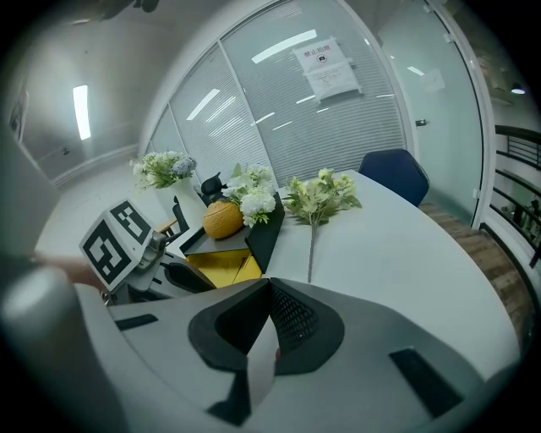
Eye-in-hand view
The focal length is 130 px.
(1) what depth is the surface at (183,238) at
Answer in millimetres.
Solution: Estimated at 604mm.
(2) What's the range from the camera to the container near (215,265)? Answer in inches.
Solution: That's 11.0in.
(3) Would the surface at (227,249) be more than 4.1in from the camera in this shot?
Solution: yes
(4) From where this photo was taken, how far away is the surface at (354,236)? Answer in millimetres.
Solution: Somewhere near 218mm.
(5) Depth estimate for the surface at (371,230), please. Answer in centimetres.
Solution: Depth: 21.0cm.
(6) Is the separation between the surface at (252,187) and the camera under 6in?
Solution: no
